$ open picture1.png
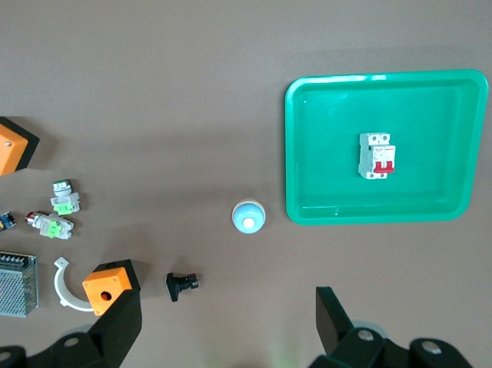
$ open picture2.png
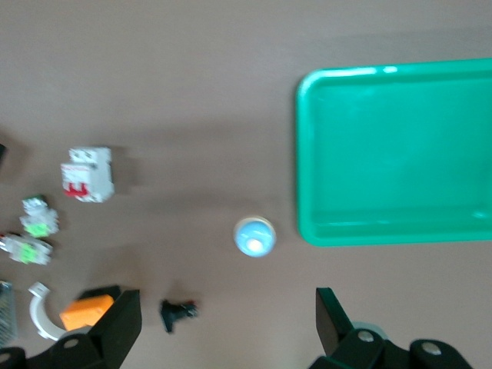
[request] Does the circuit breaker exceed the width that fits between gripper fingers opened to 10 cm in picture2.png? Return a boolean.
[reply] false
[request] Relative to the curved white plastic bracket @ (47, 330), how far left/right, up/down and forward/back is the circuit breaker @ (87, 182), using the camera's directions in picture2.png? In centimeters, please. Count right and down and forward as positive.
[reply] (15.1, -27.5, -13.6)
